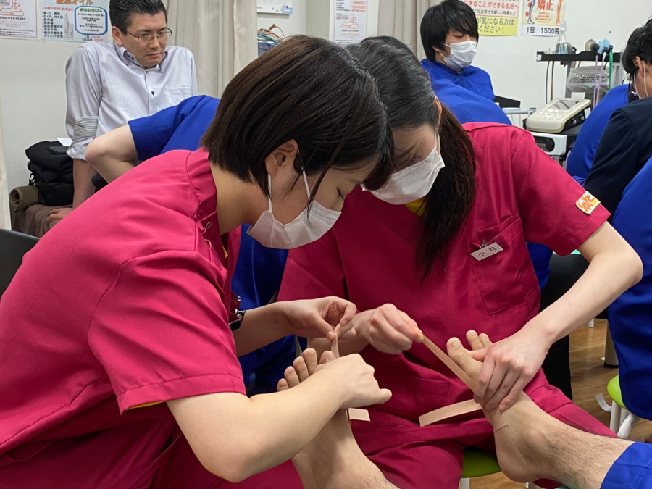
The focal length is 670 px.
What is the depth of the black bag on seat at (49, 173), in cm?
313.5
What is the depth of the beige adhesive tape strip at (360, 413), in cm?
127.0
